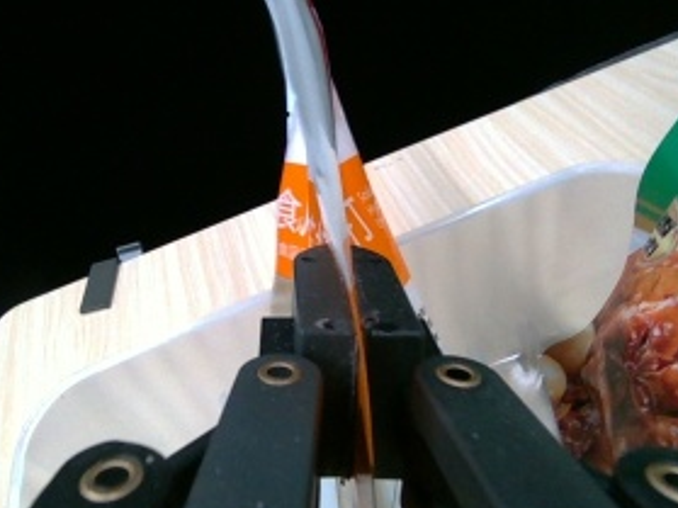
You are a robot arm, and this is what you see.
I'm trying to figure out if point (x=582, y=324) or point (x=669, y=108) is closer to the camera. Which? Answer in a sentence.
Point (x=582, y=324) is nearer the lens.
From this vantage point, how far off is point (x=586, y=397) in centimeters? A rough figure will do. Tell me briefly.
23 centimetres, roughly.
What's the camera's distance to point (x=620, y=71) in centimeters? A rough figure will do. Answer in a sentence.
Point (x=620, y=71) sits about 38 centimetres away.
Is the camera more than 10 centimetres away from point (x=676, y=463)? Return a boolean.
false
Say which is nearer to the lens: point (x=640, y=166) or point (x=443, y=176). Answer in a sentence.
Point (x=640, y=166) is closer.
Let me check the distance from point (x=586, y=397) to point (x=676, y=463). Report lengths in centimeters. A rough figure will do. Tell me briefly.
18 centimetres or so.
